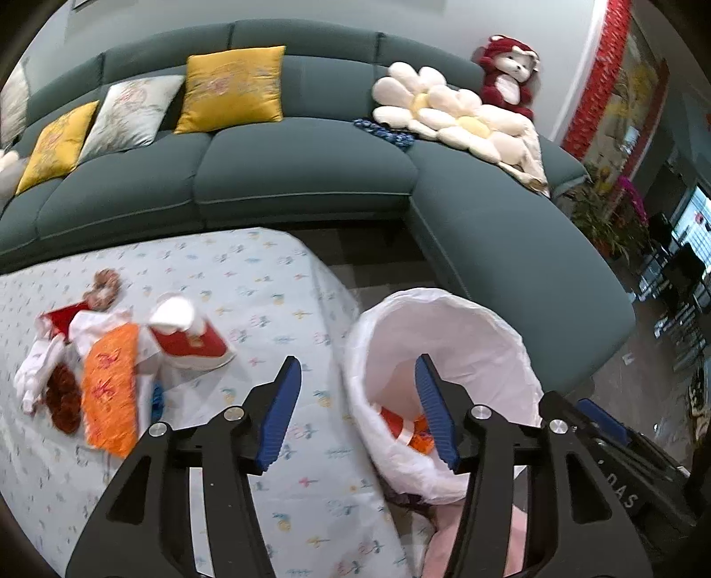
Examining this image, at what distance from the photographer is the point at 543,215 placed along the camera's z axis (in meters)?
0.754

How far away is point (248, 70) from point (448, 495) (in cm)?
127.4

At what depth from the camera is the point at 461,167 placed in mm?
853

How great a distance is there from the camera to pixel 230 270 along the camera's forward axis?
13.66 inches

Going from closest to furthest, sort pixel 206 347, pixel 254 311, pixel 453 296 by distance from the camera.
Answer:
pixel 206 347 → pixel 254 311 → pixel 453 296

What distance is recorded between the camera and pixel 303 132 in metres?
0.814

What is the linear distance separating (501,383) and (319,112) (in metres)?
1.181

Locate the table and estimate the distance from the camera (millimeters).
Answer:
[248, 284], 337 millimeters

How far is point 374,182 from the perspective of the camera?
0.795 meters

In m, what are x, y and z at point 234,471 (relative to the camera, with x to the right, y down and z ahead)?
(-0.031, 0.047, 0.053)

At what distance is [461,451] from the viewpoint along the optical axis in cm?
6.4

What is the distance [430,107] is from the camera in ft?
3.507

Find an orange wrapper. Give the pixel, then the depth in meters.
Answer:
(420, 439), 0.374 meters

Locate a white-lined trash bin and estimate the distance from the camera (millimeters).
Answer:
(501,329), 335 millimeters

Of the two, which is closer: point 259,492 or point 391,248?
point 259,492

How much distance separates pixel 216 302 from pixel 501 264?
0.573 meters

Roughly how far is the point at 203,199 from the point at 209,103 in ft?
1.537

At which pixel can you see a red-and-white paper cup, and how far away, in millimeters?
(395, 422), 420 millimeters

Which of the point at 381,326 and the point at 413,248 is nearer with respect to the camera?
the point at 381,326

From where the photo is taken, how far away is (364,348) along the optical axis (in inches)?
10.50

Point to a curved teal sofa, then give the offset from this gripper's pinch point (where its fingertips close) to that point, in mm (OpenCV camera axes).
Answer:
[302, 178], offset (-154, -348, 592)

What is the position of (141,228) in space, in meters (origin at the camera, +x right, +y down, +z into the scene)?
(-0.654, -0.181, 0.624)
